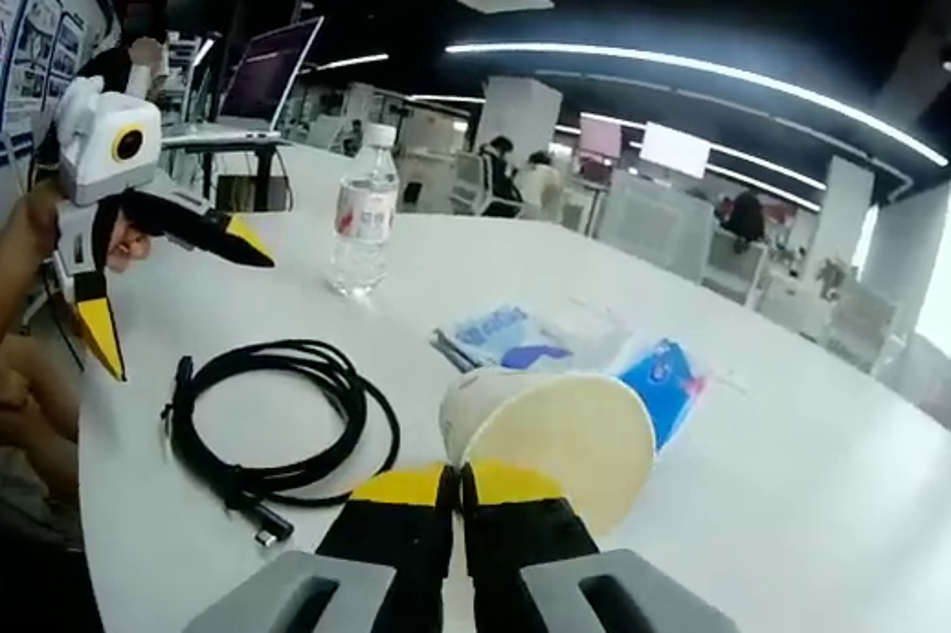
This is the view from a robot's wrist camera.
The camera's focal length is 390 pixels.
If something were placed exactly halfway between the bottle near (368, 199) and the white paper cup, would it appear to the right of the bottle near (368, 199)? yes
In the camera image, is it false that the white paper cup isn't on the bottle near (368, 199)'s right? yes
